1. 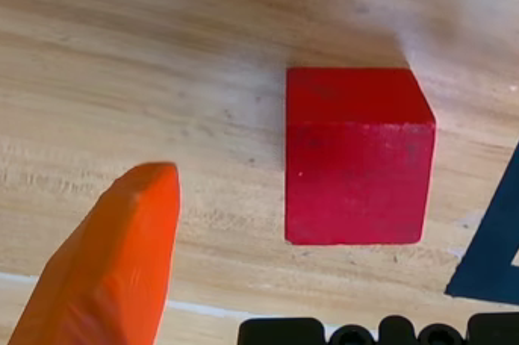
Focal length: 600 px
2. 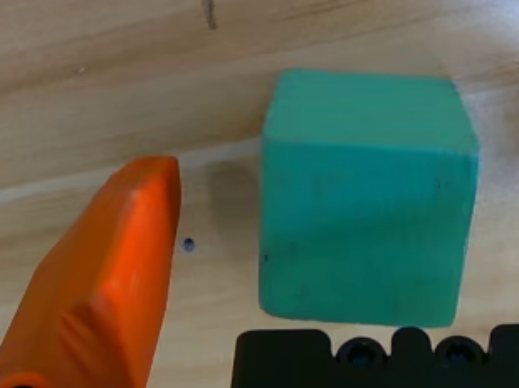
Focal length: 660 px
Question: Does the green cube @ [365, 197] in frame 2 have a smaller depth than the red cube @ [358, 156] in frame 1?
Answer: Yes.

